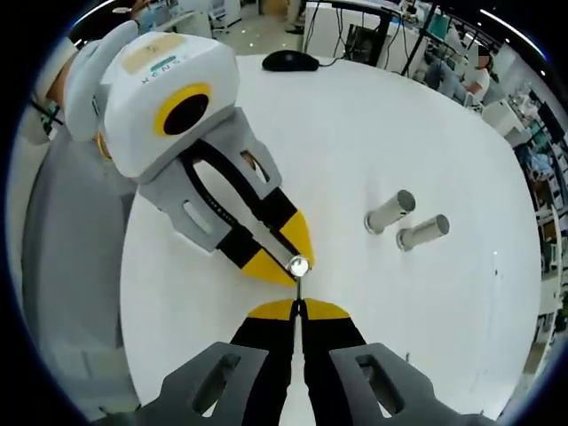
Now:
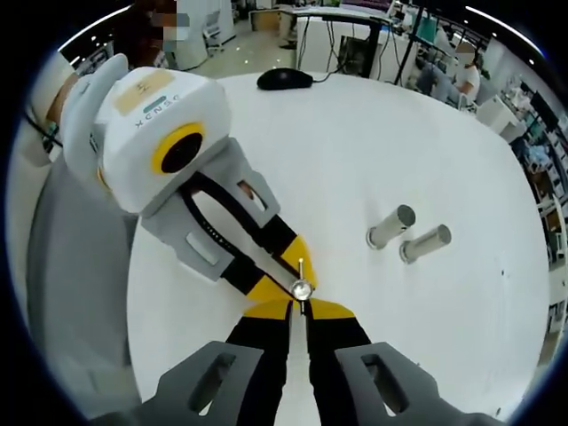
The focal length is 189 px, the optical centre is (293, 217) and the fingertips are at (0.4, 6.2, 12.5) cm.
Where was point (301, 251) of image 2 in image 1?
[300, 226]
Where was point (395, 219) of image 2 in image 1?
[394, 204]
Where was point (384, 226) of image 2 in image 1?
[383, 211]
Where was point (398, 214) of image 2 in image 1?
[398, 199]
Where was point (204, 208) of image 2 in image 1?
[205, 178]
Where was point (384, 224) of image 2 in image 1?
[383, 209]
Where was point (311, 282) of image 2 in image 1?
[309, 259]
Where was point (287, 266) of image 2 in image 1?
[285, 242]
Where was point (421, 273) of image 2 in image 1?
[416, 263]
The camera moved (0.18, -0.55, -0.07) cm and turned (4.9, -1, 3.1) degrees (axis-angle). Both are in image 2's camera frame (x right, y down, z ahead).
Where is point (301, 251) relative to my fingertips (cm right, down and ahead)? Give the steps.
Same point in image 1: (300, 226)
Lens distortion: small
Corrected for the turn = (300, 226) rotated by (-4.9, 1, -3.1) degrees = (304, 242)
Disparity in y = 242 - 251 = -9 px, too small to triangulate
Depth by eye ≈ 13.4 cm
Right of the camera = (x - centre x) * depth / focal length = (301 - 293) * 13.4 / 189 = 0.6 cm
Down from the camera = (y - centre y) * depth / focal length = (251 - 217) * 13.4 / 189 = 2.4 cm
Offset = (right, down, depth) - fingertips = (0.6, 2.4, 13.4) - (0.4, 6.2, 12.5) = (0.2, -3.8, 0.9) cm
Between the fingers? no
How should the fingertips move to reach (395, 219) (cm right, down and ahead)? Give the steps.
Same point in image 1: (394, 204)
Lens distortion: small
Corrected for the turn = (394, 204) rotated by (-4.9, 1, -3.1) degrees = (397, 215)
Disparity in y = 215 - 219 = -4 px, too small to triangulate
Depth by eye ≈ 13.5 cm
Right of the camera ≈ 8.2 cm
Down from the camera ≈ 0.2 cm
Offset = (right, down, depth) - fingertips = (8.2, 0.2, 13.5) - (0.4, 6.2, 12.5) = (7.8, -6.0, 1.0) cm
Between the fingers? no
